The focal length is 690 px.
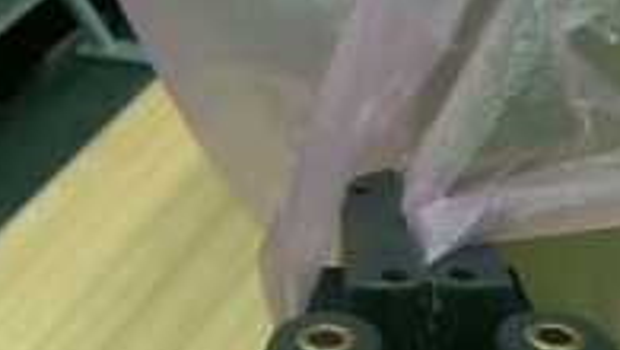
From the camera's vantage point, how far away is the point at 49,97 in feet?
6.805

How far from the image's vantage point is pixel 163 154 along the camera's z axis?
1.406ft

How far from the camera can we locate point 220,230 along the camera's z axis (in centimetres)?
35.5

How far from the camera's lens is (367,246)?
3.75 inches

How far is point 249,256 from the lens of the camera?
334 mm

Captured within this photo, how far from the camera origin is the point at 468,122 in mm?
108

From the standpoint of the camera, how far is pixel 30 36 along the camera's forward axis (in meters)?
2.157

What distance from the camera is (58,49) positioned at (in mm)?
2229

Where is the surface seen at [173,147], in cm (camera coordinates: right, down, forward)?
(-8.3, -1.6, 43.0)

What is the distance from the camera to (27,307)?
370 millimetres

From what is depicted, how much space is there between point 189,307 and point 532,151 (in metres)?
0.242

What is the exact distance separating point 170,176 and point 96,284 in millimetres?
79

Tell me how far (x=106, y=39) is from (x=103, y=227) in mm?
1797

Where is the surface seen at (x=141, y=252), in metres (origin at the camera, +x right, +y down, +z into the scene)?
(-0.088, 0.042, 0.366)

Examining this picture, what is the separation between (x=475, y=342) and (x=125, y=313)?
0.917 ft

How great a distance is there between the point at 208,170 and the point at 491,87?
0.302 metres

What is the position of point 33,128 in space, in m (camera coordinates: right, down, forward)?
(-0.767, -0.125, 1.971)
